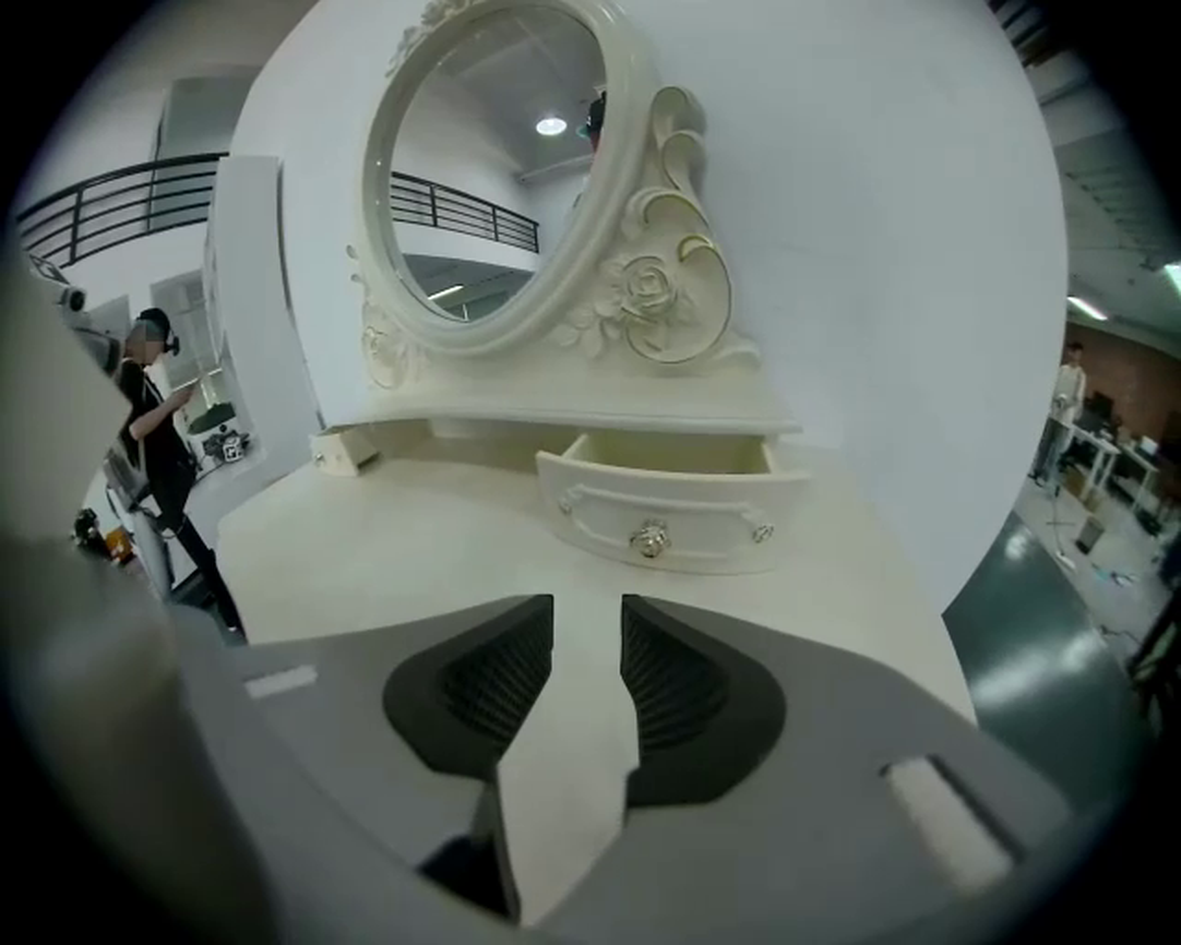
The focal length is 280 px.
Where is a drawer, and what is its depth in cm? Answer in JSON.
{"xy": [654, 501], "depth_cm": 15.6}
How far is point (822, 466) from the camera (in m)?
0.263
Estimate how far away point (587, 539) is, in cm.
20.0
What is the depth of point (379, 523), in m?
0.269
